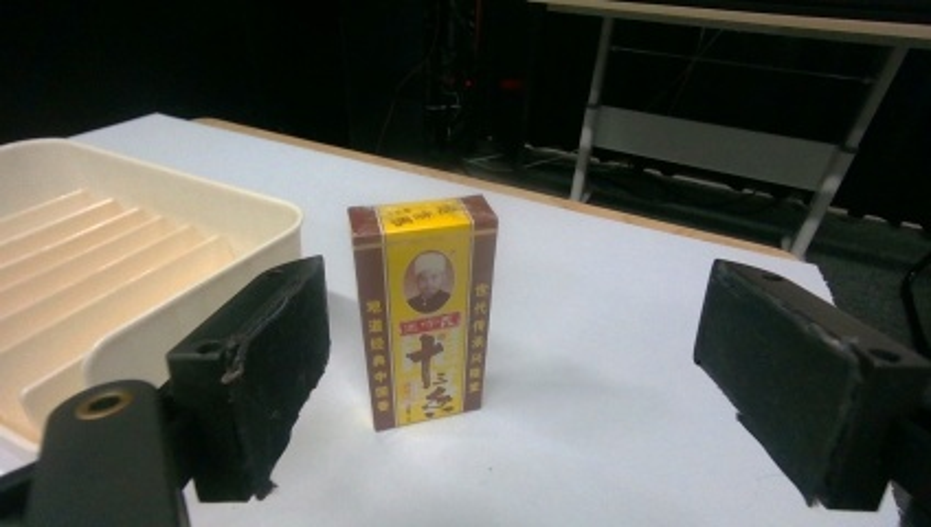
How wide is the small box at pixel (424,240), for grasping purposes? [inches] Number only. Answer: 2.2
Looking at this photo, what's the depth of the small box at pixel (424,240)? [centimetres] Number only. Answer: 18.9
